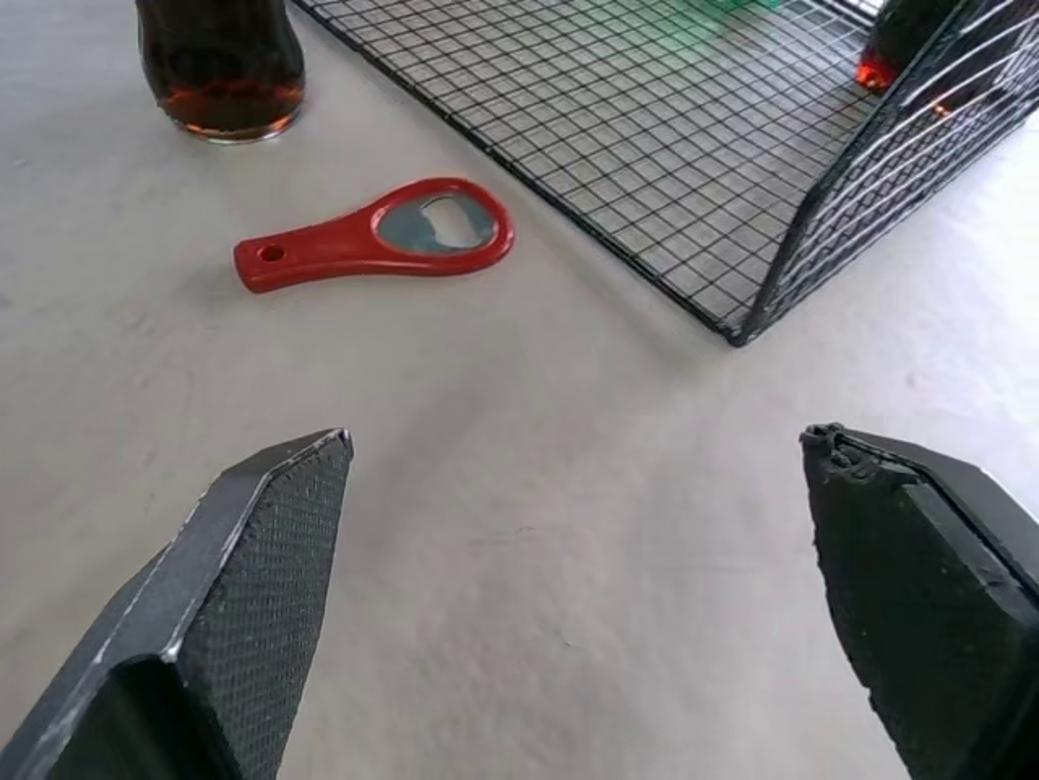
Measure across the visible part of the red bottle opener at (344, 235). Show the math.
Physical span ≈ 8.6 cm
Endpoints: (236, 245), (511, 220)
Span in the image = √((511 − 236)² + (245 − 220)²) = 276 px
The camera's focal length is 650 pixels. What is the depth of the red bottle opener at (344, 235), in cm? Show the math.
Depth = focal length × physical span ÷ span in the image = 650 × 8.6 ÷ 276 = 20.3 cm
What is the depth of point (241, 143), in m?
0.227
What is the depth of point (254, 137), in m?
0.230
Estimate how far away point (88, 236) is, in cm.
19.4
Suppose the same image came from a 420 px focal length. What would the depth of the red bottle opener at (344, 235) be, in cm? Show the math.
Depth = focal length × physical span ÷ span in the image = 420 × 8.6 ÷ 276 = 13.1 cm
